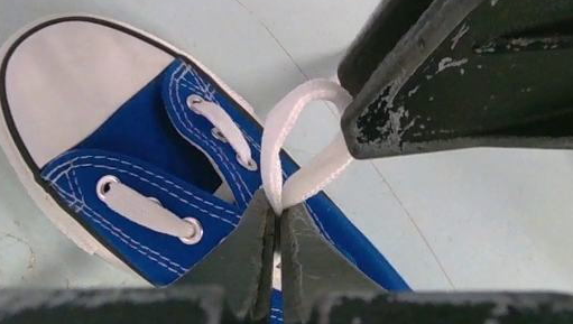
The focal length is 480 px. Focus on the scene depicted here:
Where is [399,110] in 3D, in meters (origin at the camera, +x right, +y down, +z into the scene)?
(0.023, -0.010, 0.097)

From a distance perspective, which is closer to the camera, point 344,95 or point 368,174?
point 344,95

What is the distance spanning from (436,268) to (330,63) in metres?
0.12

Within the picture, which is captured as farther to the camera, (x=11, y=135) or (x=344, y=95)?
(x=11, y=135)

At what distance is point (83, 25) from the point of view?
0.628 ft

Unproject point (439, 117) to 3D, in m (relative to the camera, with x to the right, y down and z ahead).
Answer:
(0.030, -0.009, 0.096)

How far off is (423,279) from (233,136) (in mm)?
130

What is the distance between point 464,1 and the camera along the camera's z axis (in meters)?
0.08

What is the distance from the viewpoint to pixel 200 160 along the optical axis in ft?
0.60

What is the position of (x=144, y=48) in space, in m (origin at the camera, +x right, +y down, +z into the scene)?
(-0.059, -0.047, 0.198)

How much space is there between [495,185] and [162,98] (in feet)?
0.63

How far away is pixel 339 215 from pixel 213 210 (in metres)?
0.06

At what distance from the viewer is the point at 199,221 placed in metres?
0.17

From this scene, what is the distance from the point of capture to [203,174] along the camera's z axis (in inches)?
7.15

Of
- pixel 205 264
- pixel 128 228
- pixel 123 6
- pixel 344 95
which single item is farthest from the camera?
pixel 123 6

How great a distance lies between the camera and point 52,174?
0.577ft

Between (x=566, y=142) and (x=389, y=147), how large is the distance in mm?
34

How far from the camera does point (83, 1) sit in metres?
0.23

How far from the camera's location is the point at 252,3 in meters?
0.26

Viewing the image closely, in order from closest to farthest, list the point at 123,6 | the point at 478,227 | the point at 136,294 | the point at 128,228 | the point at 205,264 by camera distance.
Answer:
the point at 136,294
the point at 205,264
the point at 128,228
the point at 123,6
the point at 478,227

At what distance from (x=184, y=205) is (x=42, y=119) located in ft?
0.21

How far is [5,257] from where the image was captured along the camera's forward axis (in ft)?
0.65

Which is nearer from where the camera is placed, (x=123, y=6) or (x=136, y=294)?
(x=136, y=294)
